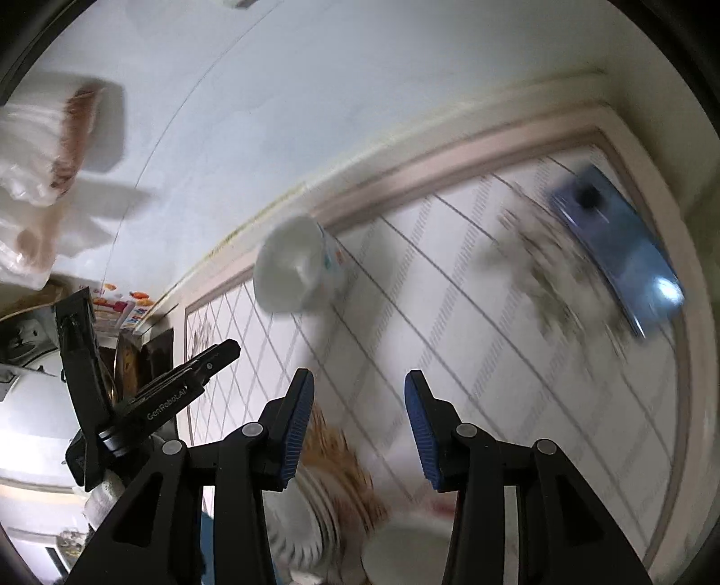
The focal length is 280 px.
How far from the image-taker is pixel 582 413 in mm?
163

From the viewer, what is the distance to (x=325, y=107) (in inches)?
8.89

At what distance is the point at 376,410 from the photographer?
27.8 cm

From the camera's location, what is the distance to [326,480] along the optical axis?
29.9cm

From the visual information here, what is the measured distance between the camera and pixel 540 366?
0.639 feet

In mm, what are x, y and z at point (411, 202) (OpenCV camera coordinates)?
(59, -114, 291)

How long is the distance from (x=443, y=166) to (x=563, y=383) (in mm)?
250

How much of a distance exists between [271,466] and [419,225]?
0.877 ft

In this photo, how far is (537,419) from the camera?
18.7 cm

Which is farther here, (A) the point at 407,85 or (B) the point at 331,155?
(B) the point at 331,155

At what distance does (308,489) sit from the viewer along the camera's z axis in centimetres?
25.9

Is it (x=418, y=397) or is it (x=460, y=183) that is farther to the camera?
(x=460, y=183)

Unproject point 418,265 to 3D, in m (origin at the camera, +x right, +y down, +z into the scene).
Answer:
(0.061, -0.039, 0.276)

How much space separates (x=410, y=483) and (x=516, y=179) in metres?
0.328

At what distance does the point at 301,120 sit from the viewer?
9.38 inches

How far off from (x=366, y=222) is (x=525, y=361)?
0.756ft

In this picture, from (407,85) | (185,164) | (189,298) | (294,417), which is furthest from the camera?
(189,298)

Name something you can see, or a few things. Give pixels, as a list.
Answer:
- small white dish (405, 554)
